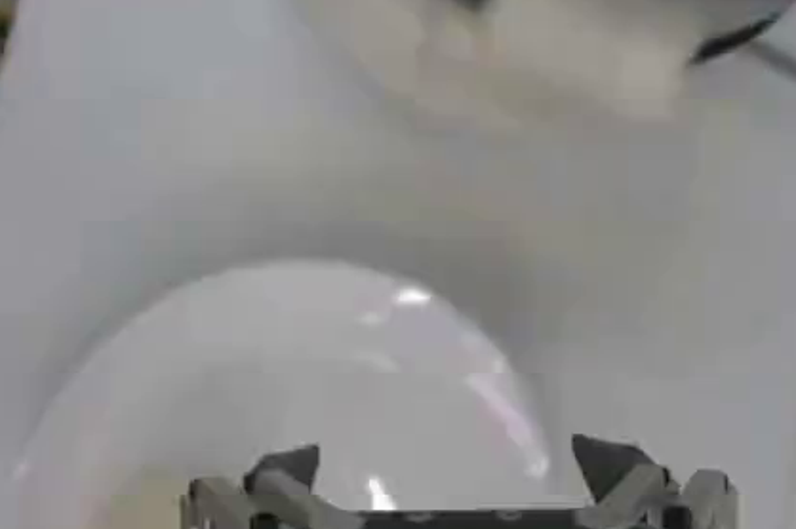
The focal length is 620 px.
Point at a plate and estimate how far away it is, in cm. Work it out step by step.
Pixel: (282, 385)
Edges: (17, 524), (500, 352)
Span in the image = sqrt((500 - 17)^2 + (524 - 352)^2) = 513 px
Actual span: about 28.2 cm
Distance from the camera = focal length * actual span / span in the image = 620 * 28.2 / 513 = 34.1 cm
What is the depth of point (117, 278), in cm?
35.0
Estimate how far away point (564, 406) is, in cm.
43.0
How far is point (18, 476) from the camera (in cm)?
31.5
